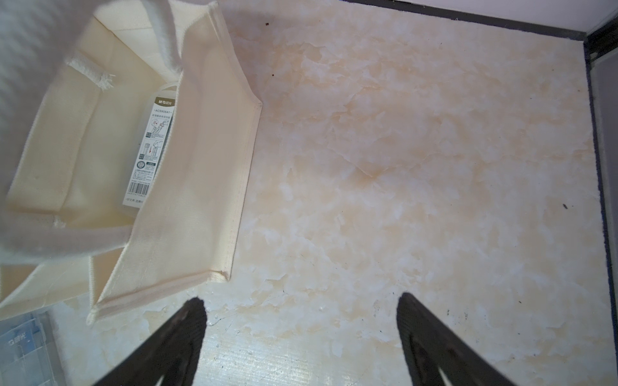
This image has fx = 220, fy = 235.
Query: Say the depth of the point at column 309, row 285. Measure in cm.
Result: 27.8 cm
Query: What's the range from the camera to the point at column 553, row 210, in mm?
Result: 305 mm
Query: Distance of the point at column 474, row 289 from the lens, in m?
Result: 0.283 m
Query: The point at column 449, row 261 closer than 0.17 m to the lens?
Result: nope
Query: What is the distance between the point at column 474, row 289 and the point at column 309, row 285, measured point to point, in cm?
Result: 21.7 cm
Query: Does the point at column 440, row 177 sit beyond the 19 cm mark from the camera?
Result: yep
